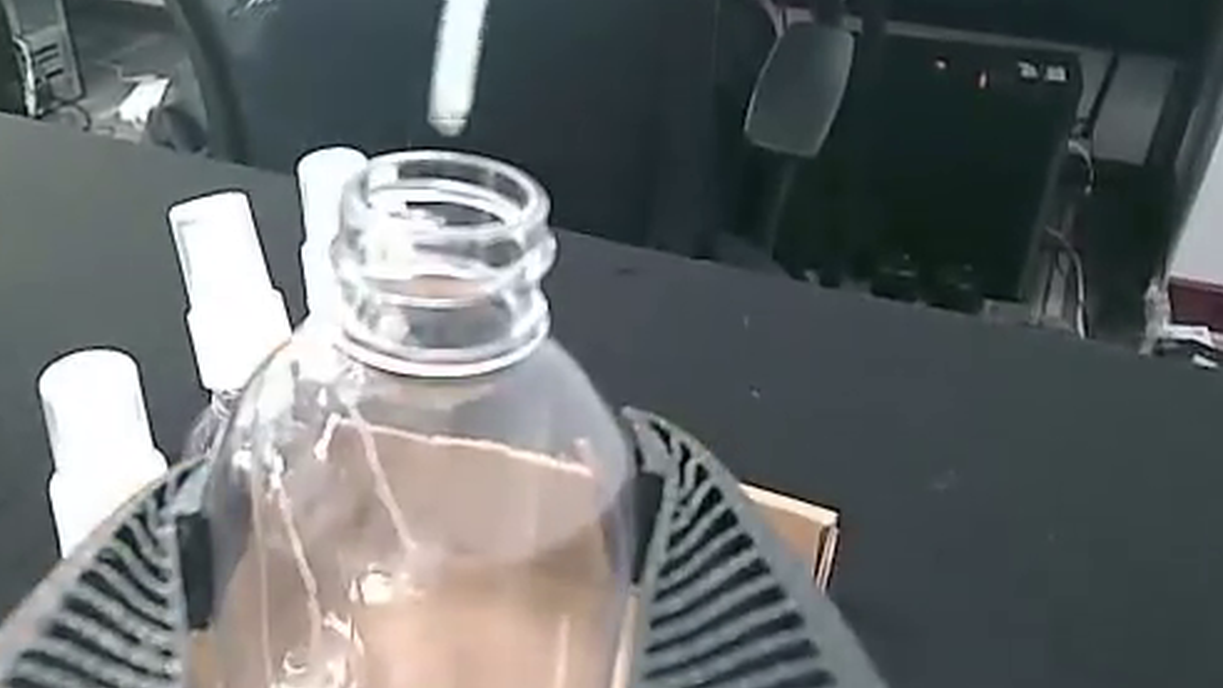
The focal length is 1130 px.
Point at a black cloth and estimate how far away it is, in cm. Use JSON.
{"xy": [1057, 584], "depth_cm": 33.4}
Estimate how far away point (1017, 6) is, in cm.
170.1
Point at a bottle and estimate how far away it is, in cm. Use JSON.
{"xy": [422, 492], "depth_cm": 11.1}
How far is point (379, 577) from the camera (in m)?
0.112
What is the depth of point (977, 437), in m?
0.387
